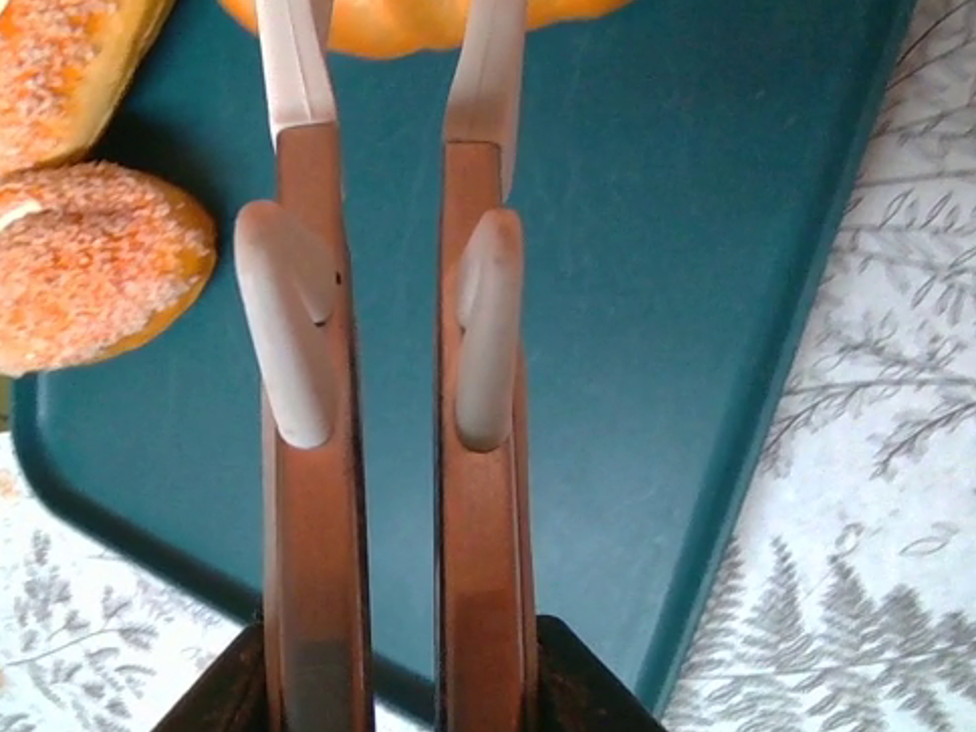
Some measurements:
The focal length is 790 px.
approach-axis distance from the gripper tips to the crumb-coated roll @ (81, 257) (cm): 15.1
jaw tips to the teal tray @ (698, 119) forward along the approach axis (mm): 118
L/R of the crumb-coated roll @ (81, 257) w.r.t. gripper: left
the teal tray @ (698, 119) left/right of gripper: right
